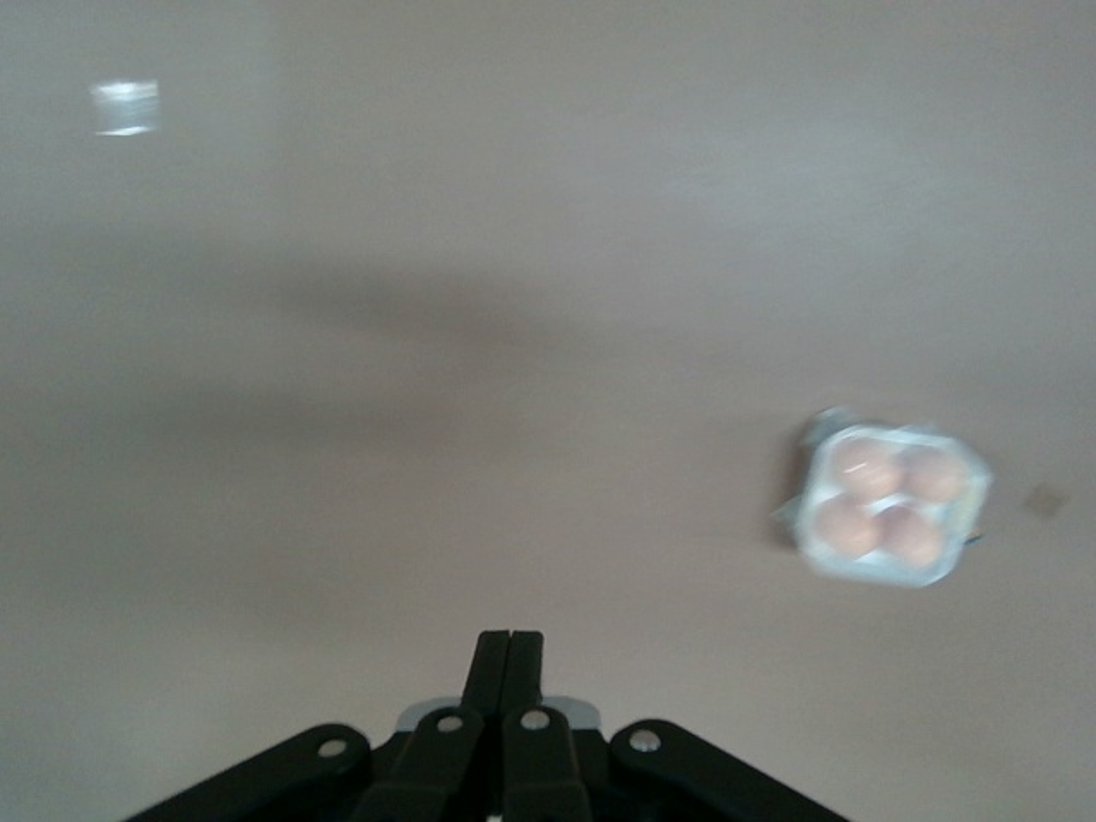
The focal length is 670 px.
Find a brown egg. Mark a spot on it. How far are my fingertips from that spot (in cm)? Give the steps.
Where the fingertips would meet: at (511, 669), depth ≈ 16.4 cm
Brown egg: at (846, 526), depth ≈ 45.1 cm
Forward = object depth − fingertip depth = 45.1 − 16.4 = 28.7 cm
Right of the fingertips ≈ 21.1 cm
Down from the fingertips ≈ 1.2 cm
Straight-line distance = √(forward² + right² + down²) = √(28.7² + 21.1² + 1.2²) = 35.6 cm
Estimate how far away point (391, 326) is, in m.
0.455
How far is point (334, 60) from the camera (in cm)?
40.5
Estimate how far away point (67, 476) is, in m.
0.483
